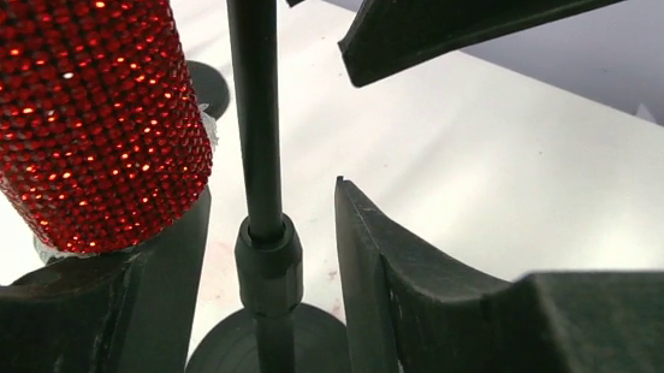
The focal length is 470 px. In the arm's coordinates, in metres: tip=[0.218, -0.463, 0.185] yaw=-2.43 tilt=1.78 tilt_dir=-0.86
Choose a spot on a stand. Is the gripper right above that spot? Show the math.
Stand: pixel (277, 359)
Where the gripper would land: (273, 220)
Offset right in the picture ≈ -0.001 m
Offset up in the picture ≈ -0.003 m
Picture right, in the arm's axes = (cos(yaw), sin(yaw)) = (cos(-2.43), sin(-2.43)) = (-0.757, -0.653)
Picture up, in the arm's axes = (-sin(yaw), cos(yaw)) = (0.653, -0.757)
Move = offset right · picture right + offset up · picture up = -0.001 · (-0.757, -0.653) + (-0.003) · (0.653, -0.757) = (-0.001, 0.003) m
Goal = tip + move = (0.218, -0.463) + (-0.001, 0.003) = (0.217, -0.460) m
Distance to move = √((-0.001)² + 0.003²) = 0.003 m
Lined up (within 0.02 m)? 0.003 < 0.02, so yes
